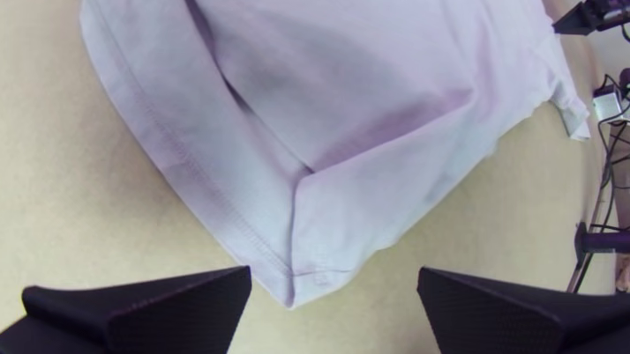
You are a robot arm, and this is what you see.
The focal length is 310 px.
Tell me if pixel (x=213, y=244) is nearer to the camera than 6.9 centimeters. (yes/no)
Answer: No.
Estimate the distance that separates pixel (x=596, y=225) and pixel (x=223, y=192).
Answer: About 51.7 centimeters.
Calculate the distance from pixel (x=258, y=186) to pixel (x=211, y=190).
Answer: About 2.5 centimeters.
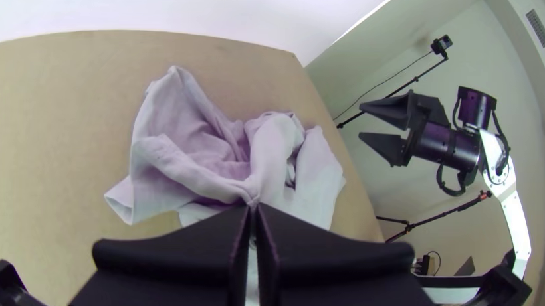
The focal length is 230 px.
Tell me if pixel (x=439, y=60) is nearer to the camera than 50 centimeters. (yes/no)
Answer: No.
Estimate the distance that separates pixel (x=413, y=22) and pixel (x=119, y=23).
Answer: About 138.5 centimeters.
Calculate the distance from pixel (x=396, y=156) to pixel (x=444, y=199).
Answer: About 171.0 centimeters.
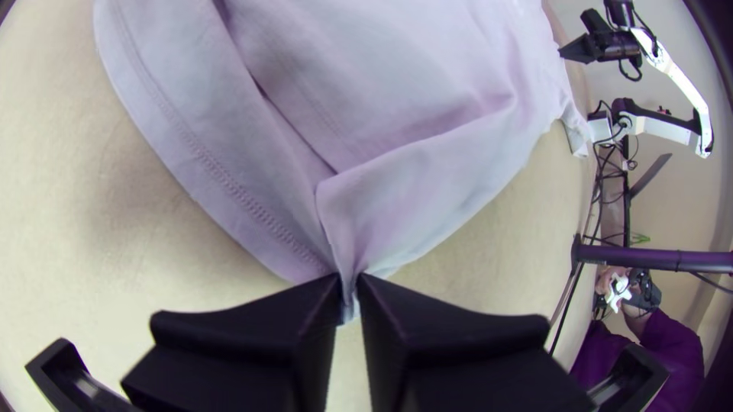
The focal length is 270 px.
Tell me if pixel (x=199, y=178) is nearer to the camera than 7 centimeters. (yes/no)
Answer: No.
Estimate the distance that separates pixel (x=462, y=94) and pixel (x=369, y=131).
Answer: About 7.3 centimeters.
Calculate the distance from pixel (x=199, y=178) to pixel (x=368, y=246).
Answer: About 7.6 centimeters.
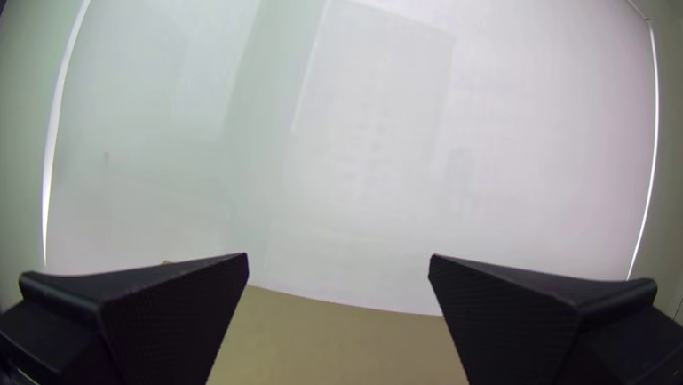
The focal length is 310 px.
Tell me if pixel (x=166, y=223) is nearer to the camera than 110 centimeters. (yes/no)
Answer: Yes.
Estimate the distance that separates pixel (x=459, y=300) and pixel (x=96, y=70).
Answer: About 77.9 centimeters.
Calculate the distance from pixel (x=166, y=223) to pixel (x=309, y=219).
Answer: About 29.2 centimeters.
